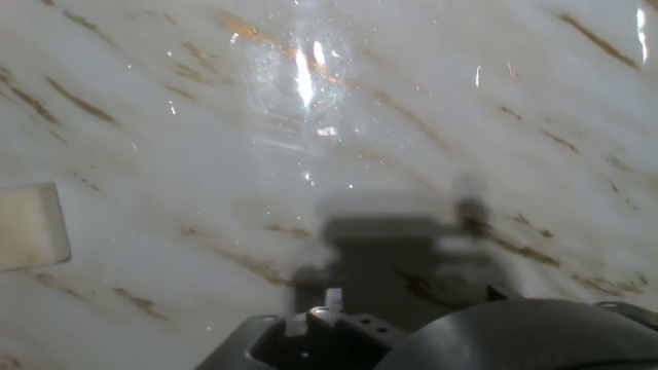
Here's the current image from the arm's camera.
Find the distance between the sponge and the camera. No need to be exact. If something is missing from the image, reply "null".
39cm
